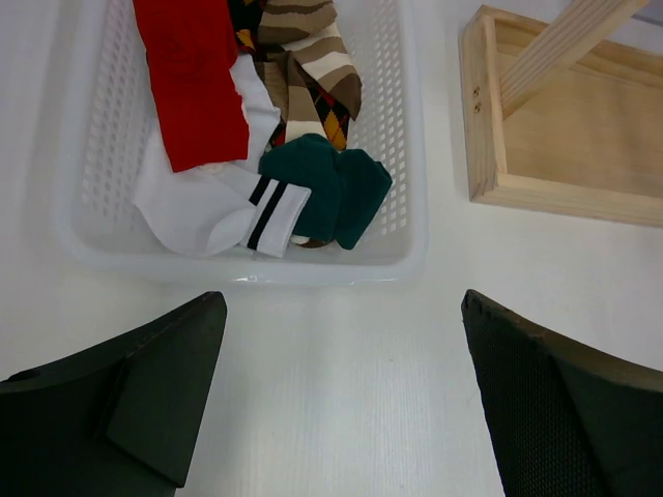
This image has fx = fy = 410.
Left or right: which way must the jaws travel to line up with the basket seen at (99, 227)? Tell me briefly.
left
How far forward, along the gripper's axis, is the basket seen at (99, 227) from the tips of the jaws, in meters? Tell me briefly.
Close to 0.114 m.
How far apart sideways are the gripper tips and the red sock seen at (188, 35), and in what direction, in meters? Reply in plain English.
0.132 m left to line up with the red sock seen at (188, 35).
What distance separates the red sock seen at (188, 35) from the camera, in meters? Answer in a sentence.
It's 0.345 m away.
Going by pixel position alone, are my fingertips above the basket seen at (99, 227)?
No.
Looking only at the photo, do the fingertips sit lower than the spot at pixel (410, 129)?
Yes.
